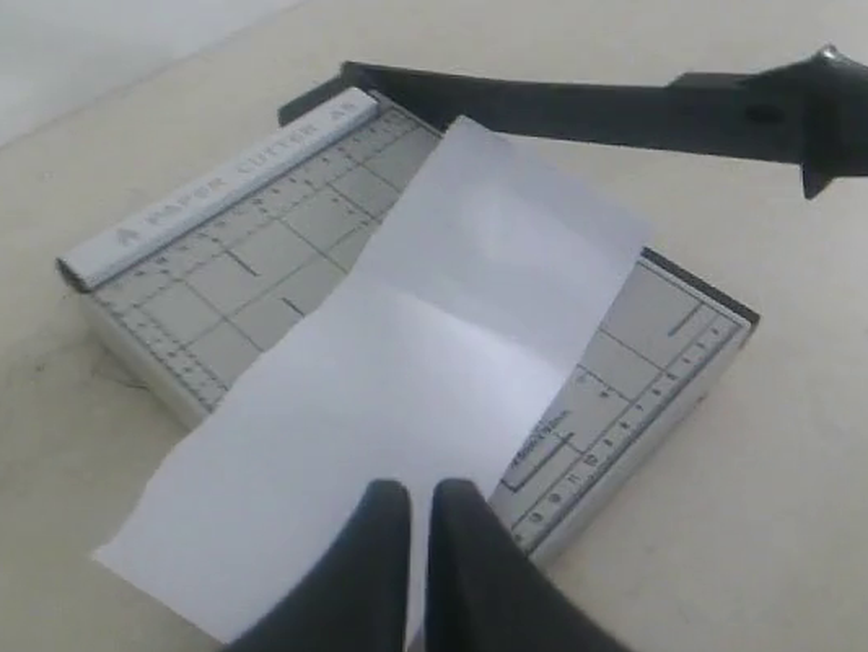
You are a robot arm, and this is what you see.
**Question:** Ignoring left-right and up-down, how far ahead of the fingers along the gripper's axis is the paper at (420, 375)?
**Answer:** 17 centimetres

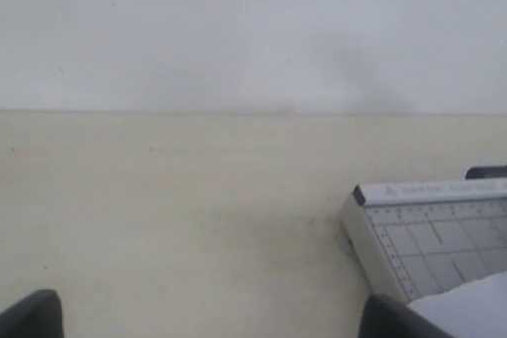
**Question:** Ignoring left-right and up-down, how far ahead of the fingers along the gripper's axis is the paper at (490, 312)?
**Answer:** 19 centimetres

